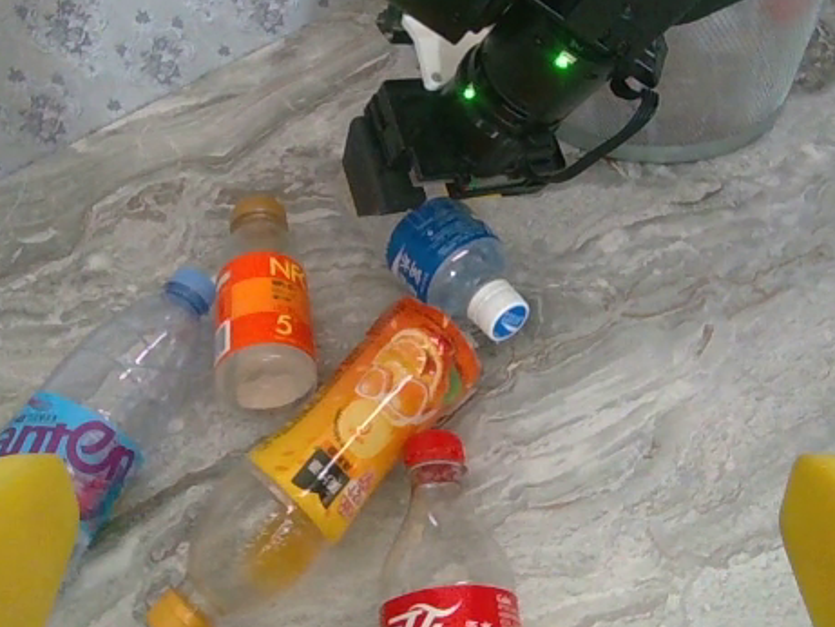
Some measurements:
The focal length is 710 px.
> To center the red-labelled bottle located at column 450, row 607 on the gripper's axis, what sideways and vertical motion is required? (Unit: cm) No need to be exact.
To line the gripper up with the red-labelled bottle located at column 450, row 607 in its own frame, it should move 1 centimeter to the right and 19 centimeters down.
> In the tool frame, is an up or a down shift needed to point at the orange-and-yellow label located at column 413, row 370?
You'd move down.
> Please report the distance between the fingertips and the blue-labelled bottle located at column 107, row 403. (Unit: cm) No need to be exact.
Approximately 34 centimeters.
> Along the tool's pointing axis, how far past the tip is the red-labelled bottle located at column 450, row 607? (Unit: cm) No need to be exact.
Something like 12 centimeters.
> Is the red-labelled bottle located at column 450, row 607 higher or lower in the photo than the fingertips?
In the photo, the red-labelled bottle located at column 450, row 607 appears lower than the fingertips.
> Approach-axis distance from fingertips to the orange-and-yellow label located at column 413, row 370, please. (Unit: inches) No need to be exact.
Something like 9 inches.
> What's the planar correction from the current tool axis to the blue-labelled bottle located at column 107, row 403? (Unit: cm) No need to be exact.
The gripper should go 17 centimeters to the left and 18 centimeters down.
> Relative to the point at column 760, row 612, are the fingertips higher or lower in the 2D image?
The fingertips are higher in the 2D image.
